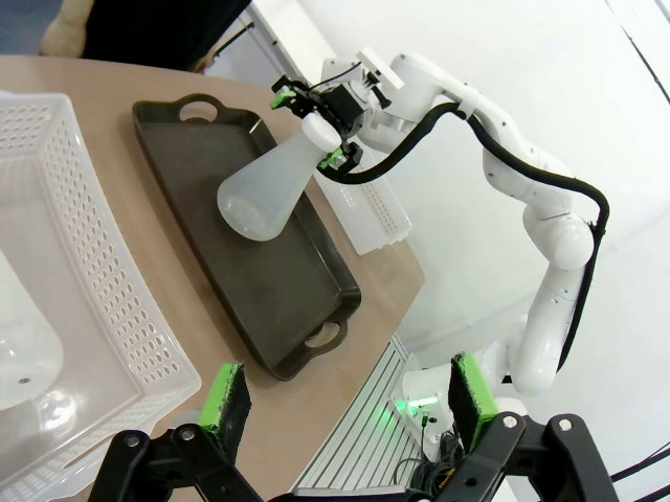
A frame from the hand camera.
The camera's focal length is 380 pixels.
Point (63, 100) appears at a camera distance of 250 mm.
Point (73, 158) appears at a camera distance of 261 mm.
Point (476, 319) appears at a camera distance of 1745 mm.
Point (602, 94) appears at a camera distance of 1212 mm.
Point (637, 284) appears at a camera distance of 1347 mm.
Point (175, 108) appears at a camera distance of 461 mm.
